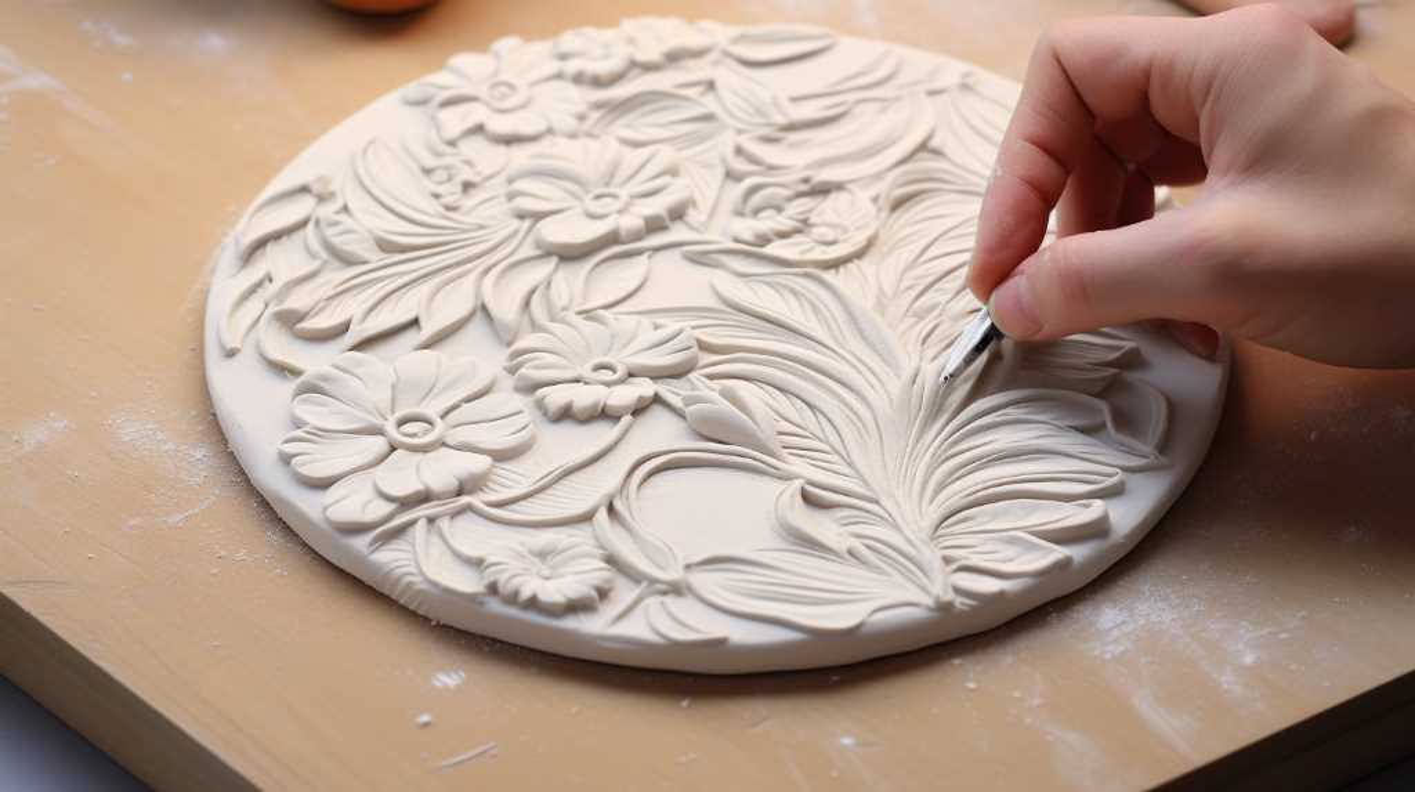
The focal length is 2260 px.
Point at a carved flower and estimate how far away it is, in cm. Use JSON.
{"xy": [400, 431], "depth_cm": 57.5}
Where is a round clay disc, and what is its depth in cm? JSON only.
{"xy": [680, 358], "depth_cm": 58.8}
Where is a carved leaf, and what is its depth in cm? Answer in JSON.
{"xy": [798, 588], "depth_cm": 53.7}
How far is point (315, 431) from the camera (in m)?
0.58
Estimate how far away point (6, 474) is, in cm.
58.9
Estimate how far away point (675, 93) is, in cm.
68.7
